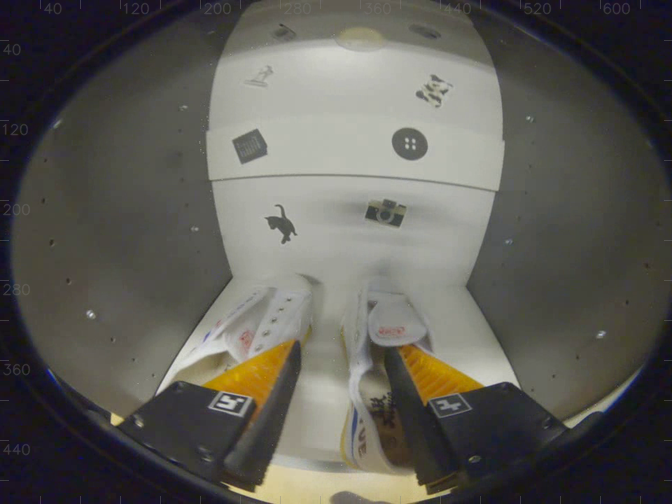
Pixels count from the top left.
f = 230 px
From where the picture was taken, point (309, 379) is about 15cm away.
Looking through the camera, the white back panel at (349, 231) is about 25cm away.
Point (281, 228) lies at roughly 25cm from the camera.
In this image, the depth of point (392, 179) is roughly 21cm.
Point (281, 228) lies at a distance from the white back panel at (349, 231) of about 8cm.
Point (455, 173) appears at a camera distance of 20cm.
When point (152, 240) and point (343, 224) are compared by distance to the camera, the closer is point (152, 240).
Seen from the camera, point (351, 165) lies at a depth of 21cm.
